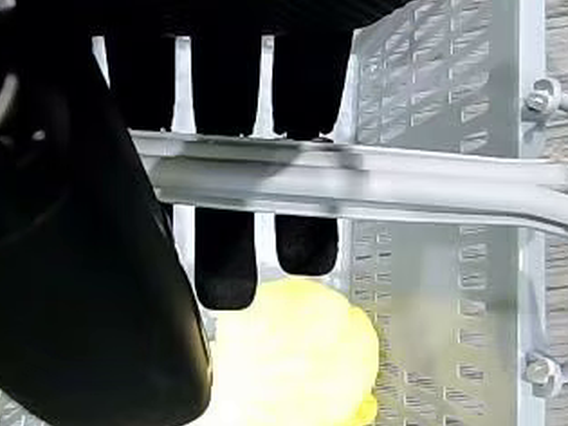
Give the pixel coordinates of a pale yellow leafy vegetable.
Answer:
(300, 370)

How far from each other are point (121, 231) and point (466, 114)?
0.23 m

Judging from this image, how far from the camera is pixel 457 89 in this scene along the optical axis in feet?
0.93

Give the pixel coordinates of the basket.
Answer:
[444, 309]

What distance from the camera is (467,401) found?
27.7 cm

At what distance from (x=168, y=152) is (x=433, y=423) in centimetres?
25.2

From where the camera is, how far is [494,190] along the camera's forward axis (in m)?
0.12

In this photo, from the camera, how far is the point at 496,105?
254 mm

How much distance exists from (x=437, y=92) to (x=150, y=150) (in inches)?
9.09

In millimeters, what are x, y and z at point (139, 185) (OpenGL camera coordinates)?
(-22, 4, -79)

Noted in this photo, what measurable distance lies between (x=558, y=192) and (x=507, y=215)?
11 mm

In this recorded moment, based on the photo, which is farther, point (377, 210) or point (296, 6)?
point (377, 210)

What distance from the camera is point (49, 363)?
0.266ft

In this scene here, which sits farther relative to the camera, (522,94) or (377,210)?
(522,94)

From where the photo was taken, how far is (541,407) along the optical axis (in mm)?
247

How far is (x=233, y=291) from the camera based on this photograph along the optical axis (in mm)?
142

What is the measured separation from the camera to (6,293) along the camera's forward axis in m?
0.07

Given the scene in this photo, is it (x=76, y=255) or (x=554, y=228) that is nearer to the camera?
(x=76, y=255)

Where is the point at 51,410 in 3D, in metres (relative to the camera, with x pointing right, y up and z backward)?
(-0.042, -0.036, -0.093)
